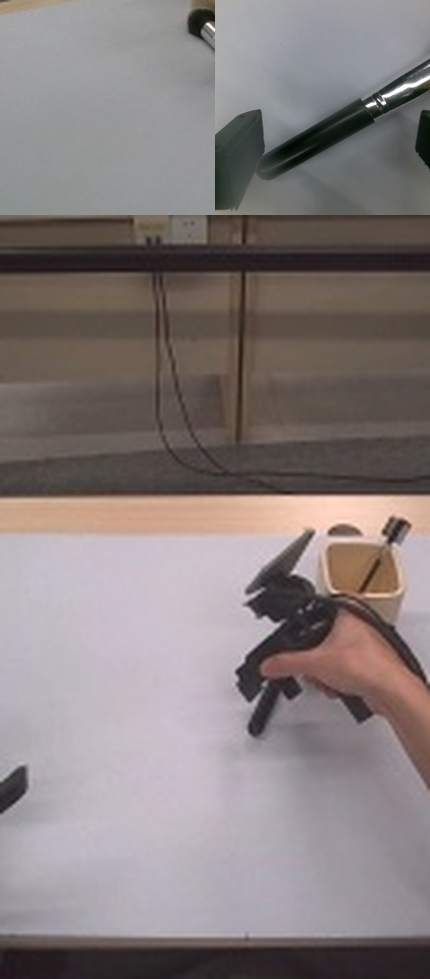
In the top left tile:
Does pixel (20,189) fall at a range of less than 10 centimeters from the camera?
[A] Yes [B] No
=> B
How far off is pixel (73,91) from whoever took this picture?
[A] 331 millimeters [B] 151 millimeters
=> A
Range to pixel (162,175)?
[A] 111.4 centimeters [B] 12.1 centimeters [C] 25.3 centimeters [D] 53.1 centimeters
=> C
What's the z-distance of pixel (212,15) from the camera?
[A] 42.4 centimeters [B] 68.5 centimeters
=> A
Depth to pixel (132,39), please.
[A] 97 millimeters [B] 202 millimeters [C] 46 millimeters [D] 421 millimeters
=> D
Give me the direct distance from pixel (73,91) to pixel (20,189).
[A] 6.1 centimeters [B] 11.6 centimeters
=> B
